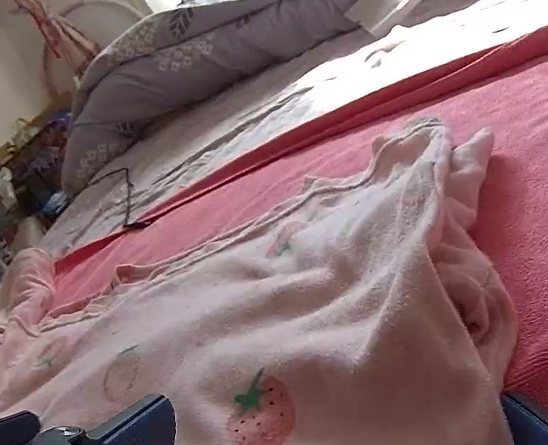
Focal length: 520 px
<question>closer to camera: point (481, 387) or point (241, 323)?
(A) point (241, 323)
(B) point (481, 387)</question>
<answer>B</answer>
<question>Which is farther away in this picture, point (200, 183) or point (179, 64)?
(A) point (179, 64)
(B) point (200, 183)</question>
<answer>A</answer>
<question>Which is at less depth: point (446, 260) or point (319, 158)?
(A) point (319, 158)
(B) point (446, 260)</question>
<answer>B</answer>
